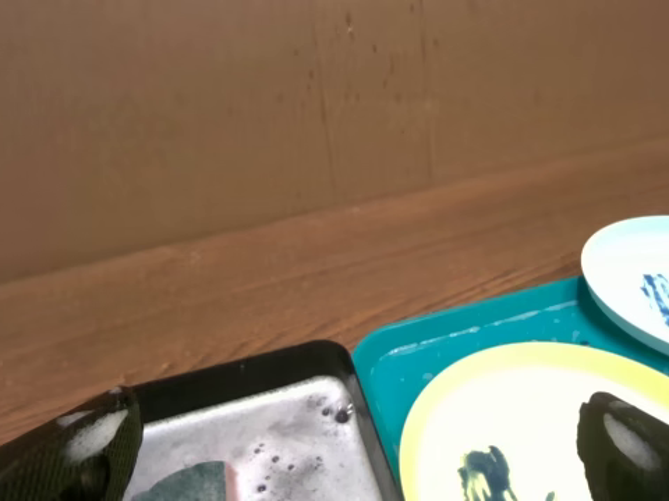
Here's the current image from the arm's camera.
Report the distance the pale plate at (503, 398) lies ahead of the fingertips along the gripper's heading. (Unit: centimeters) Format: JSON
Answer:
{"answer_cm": 15.7}
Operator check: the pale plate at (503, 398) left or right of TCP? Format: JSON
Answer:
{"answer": "right"}
